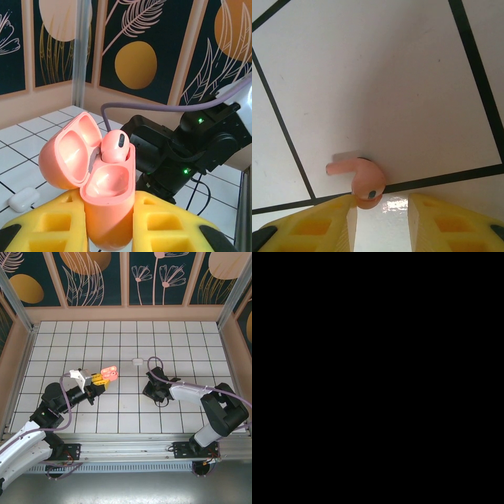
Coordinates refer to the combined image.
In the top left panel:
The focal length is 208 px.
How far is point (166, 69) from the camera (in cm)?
73.9
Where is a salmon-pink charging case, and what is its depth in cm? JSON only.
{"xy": [107, 210], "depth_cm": 7.3}
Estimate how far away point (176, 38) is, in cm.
68.7
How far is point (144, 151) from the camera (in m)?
0.277
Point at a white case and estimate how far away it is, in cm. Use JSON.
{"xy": [23, 199], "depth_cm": 42.4}
